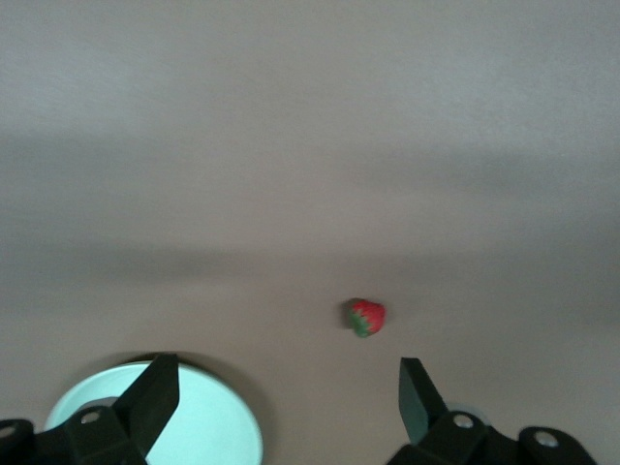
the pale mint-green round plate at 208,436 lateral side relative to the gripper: Left
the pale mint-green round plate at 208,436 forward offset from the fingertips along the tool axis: 201mm
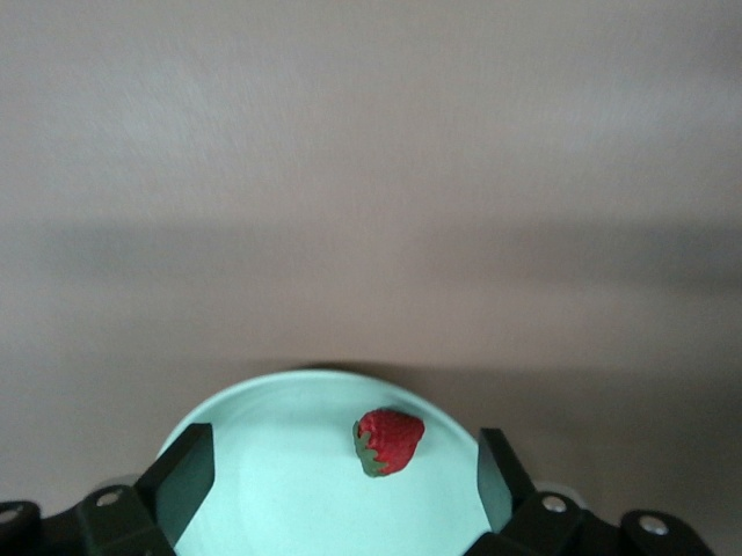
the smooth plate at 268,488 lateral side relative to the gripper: Left
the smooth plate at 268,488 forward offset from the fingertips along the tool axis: 86mm
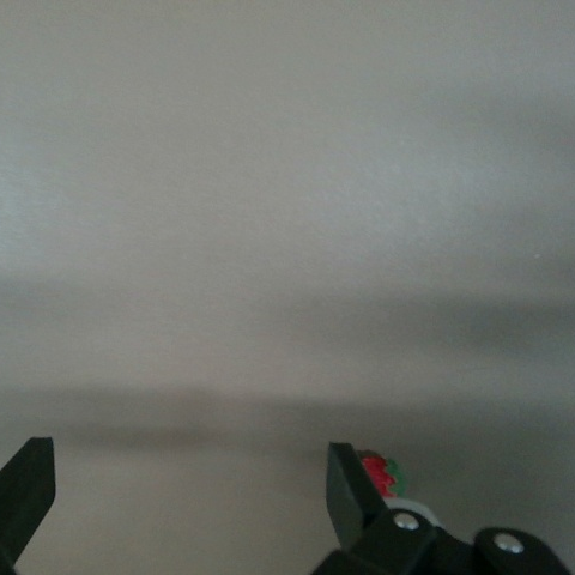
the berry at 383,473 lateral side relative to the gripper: Right
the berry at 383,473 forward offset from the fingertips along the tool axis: 89mm
